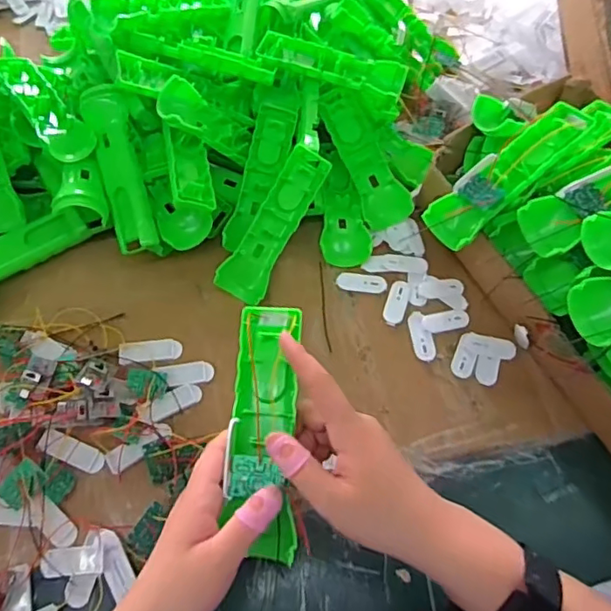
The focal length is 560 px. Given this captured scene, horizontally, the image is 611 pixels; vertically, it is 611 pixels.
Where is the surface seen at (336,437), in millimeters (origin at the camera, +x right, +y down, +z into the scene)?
(19, 81, 347)

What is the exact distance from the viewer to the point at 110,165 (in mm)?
534

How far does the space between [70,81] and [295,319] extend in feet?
1.348

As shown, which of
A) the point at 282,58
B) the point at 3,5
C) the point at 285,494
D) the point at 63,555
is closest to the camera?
the point at 285,494

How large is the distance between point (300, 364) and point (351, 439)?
2.16 inches

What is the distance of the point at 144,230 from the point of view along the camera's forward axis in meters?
0.536

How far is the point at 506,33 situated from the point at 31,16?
2.165ft

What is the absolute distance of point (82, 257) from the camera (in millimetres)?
580

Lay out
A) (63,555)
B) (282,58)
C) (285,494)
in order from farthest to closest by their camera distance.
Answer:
(282,58) > (63,555) > (285,494)

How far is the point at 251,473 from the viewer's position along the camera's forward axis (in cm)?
36.2

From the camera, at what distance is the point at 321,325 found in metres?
0.547

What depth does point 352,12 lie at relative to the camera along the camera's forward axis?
2.193 feet

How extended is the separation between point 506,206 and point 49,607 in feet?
1.643

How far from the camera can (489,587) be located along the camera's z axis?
330 millimetres

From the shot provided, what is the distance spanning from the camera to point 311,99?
0.596 m

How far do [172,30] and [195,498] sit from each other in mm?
497

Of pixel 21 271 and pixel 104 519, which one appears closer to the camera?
pixel 104 519

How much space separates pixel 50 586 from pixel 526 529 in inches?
15.19

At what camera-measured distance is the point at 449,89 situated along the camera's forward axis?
671 millimetres

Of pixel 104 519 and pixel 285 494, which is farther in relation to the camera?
pixel 104 519

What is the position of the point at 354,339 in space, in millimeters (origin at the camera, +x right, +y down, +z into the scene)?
(47, 33, 541)

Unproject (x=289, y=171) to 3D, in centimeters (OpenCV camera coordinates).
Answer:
(-1.6, -13.3, 54.7)

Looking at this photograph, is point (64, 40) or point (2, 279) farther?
point (64, 40)
